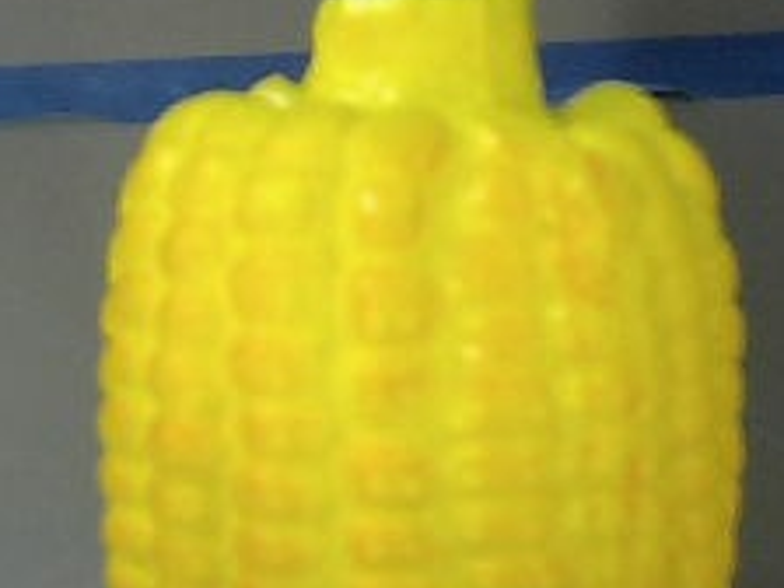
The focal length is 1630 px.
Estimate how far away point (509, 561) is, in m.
0.117
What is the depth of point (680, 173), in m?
0.131
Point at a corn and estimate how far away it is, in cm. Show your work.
Pixel: (425, 313)
Opposite edges: (110, 563), (729, 563)
Size in pixels = 729 - 110 = 619 px
Physical size ≈ 4.9 cm
Depth = focal length · physical size / size in pixels = 1630 · 4.9 / 619 = 12.9 cm
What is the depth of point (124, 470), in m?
0.130
